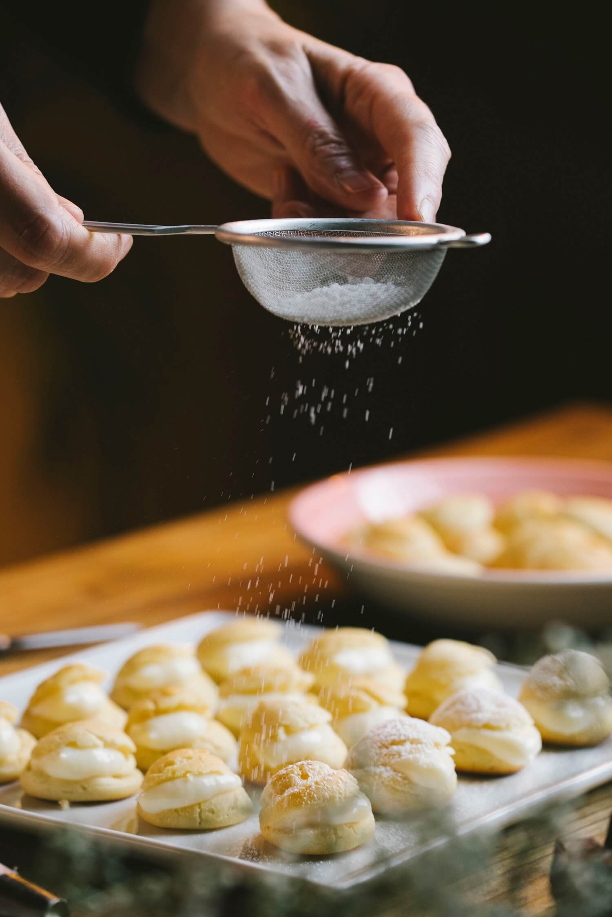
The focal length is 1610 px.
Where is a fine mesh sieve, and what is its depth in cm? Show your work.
Pixel: (329, 262)
Opposite edges: (85, 224), (489, 240)
Size in the image = sqrt((489 - 85)**2 + (240 - 224)**2) = 404 px
Actual size ~ 15.1 cm
Depth = focal length * actual size / size in the image = 1610 * 15.1 / 404 = 60.2 cm
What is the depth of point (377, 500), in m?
0.855
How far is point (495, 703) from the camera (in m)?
0.584
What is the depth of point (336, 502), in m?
0.829
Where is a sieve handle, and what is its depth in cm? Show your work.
Pixel: (148, 229)
Opposite edges: (83, 225), (215, 231)
Size in the image = sqrt((215 - 83)**2 + (231 - 225)**2) = 132 px
Actual size ~ 4.3 cm
Depth = focal length * actual size / size in the image = 1610 * 4.3 / 132 = 52.4 cm
